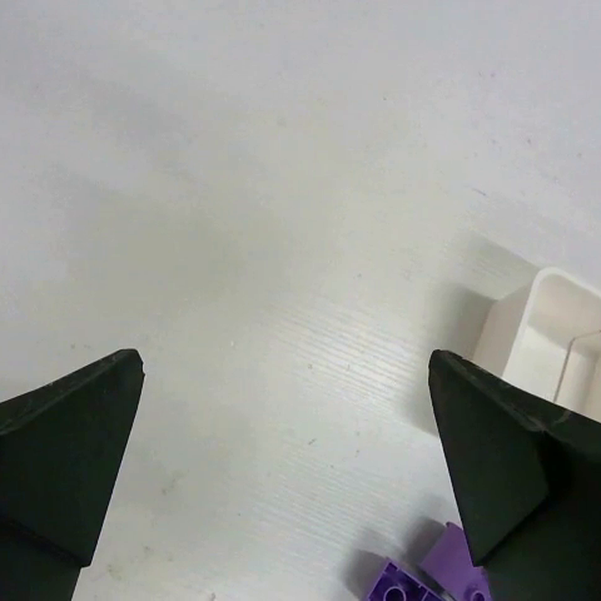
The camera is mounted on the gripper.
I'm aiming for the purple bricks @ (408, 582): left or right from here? Right.
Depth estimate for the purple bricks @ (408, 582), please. 26.9 centimeters.
